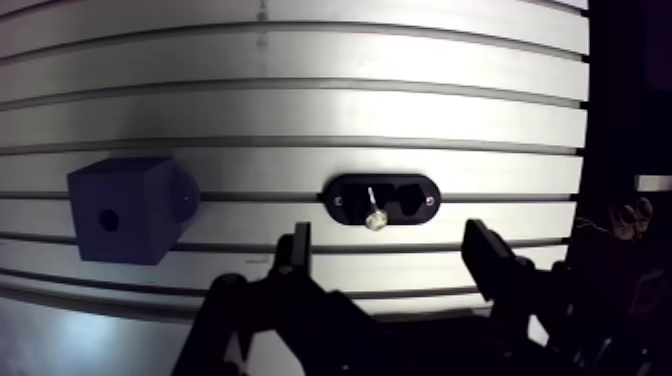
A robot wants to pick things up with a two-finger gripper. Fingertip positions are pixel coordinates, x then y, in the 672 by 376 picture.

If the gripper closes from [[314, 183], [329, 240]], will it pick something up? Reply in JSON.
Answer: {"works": false, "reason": "slips"}

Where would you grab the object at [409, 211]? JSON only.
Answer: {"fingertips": [[345, 231], [394, 168]]}

